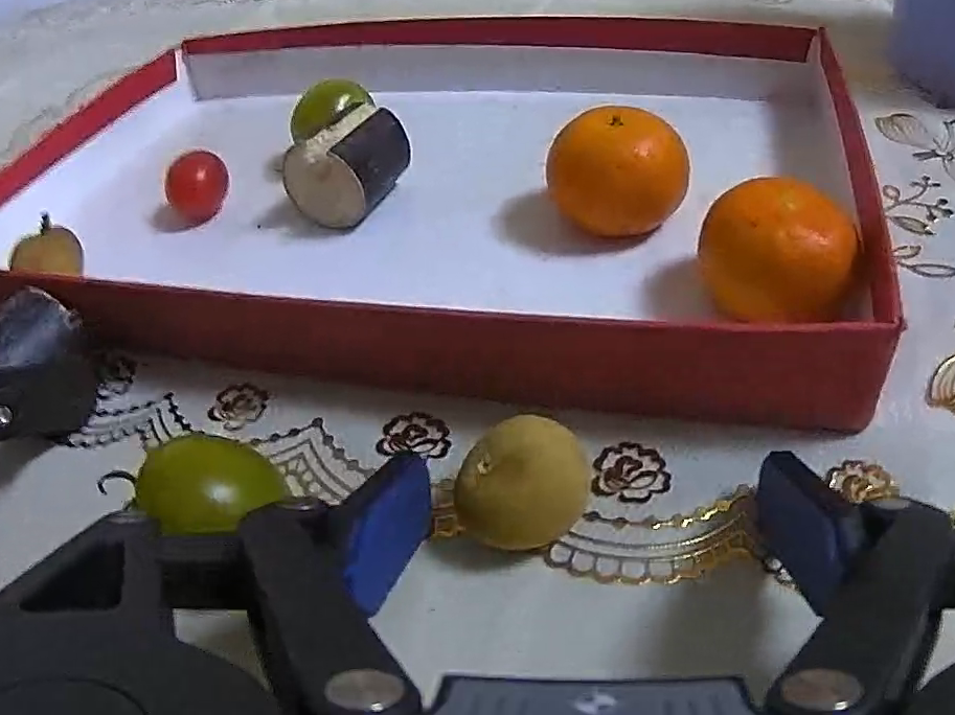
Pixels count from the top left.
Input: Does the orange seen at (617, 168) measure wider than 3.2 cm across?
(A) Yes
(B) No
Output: A
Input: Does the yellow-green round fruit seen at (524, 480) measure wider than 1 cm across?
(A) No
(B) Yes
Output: B
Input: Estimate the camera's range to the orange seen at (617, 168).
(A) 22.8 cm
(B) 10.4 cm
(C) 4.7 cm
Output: A
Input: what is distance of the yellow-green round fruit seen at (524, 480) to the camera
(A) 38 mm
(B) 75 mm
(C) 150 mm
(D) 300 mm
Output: C
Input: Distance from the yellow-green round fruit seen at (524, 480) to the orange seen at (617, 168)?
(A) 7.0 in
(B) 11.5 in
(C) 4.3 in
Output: C
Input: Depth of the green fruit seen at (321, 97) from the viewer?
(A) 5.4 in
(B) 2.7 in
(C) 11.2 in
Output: C
